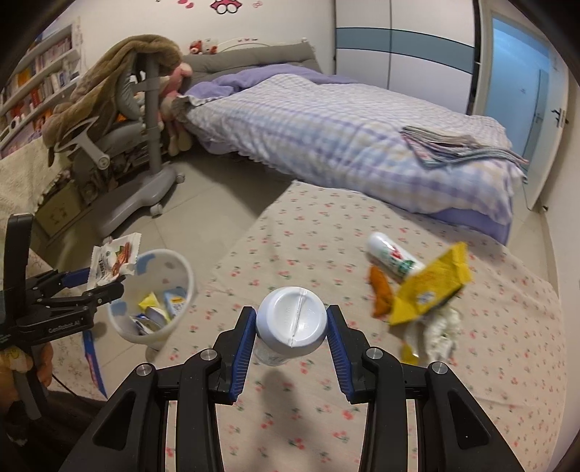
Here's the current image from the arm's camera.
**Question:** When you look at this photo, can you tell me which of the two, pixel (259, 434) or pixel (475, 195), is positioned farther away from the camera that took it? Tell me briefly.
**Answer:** I'd go with pixel (475, 195).

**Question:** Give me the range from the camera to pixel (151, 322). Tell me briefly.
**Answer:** 350 mm or so.

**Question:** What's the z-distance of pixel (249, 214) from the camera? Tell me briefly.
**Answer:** Close to 927 mm.

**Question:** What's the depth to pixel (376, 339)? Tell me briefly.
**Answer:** It's roughly 249 mm from the lens.

